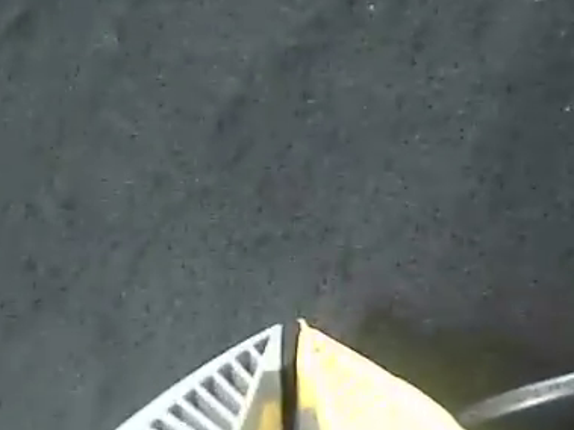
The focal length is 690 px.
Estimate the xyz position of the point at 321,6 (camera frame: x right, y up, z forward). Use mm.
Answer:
(7, 41, 138)

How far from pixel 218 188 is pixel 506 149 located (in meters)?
0.058

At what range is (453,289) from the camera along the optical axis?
12.6 cm

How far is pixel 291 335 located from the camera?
135mm

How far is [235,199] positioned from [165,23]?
0.135ft

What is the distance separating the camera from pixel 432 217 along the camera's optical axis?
0.421 ft

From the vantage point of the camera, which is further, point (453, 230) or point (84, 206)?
point (84, 206)

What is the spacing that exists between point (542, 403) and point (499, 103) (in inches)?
2.14

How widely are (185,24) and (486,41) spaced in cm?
6.3

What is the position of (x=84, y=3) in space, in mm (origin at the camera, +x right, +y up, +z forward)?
(-45, 47, 158)

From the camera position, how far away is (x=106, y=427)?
0.150m

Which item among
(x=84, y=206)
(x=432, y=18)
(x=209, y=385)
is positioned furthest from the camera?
(x=84, y=206)

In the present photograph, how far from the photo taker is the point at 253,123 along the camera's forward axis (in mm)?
142

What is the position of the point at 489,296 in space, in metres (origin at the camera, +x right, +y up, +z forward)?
(0.037, -0.015, 0.124)

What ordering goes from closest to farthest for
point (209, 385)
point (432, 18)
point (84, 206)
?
point (209, 385), point (432, 18), point (84, 206)

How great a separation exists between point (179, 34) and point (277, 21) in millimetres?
22

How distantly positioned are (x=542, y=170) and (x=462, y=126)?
17 millimetres

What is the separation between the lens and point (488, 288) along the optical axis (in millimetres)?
124

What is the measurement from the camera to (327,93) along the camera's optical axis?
13.7cm

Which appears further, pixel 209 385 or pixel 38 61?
pixel 38 61

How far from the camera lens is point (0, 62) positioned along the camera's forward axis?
165 mm

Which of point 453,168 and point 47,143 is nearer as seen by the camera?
point 453,168

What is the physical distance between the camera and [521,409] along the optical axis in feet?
0.395
